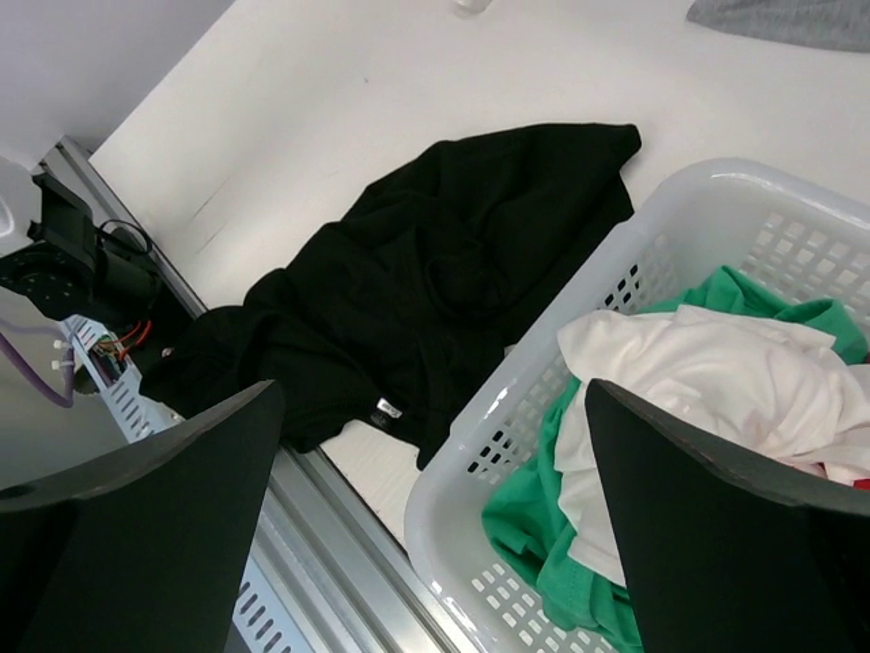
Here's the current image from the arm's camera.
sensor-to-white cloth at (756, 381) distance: 20.5 cm
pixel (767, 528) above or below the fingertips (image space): below
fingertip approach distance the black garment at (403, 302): 16.4 cm
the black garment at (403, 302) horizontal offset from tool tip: 2.2 cm to the left
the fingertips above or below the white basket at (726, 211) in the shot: below
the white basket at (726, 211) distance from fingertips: 21.4 cm
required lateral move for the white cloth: right
